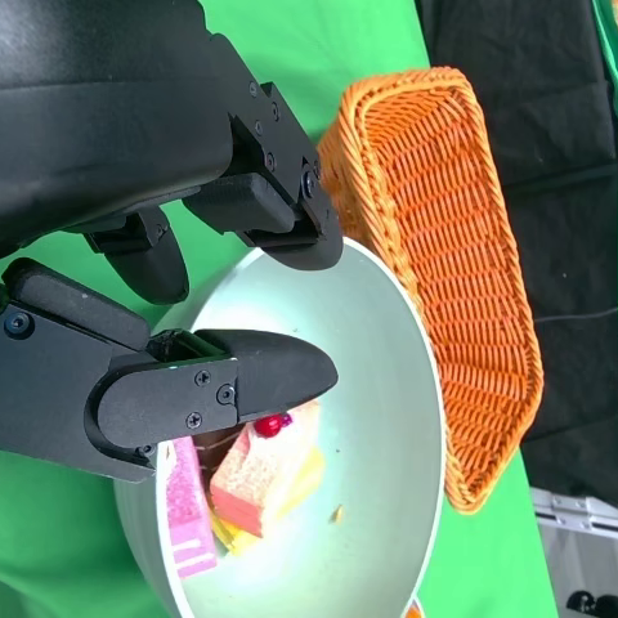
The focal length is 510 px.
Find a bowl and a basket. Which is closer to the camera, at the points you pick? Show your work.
Bowl: pixel (359, 565), depth ≈ 29.4 cm
Basket: pixel (408, 170), depth ≈ 45.0 cm
Comparison: 29.4 < 45.0
Closer: bowl
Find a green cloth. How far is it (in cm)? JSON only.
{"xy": [5, 534], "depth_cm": 22.5}
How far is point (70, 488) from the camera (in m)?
0.246
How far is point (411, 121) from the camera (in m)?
0.423
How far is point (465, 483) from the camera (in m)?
0.349
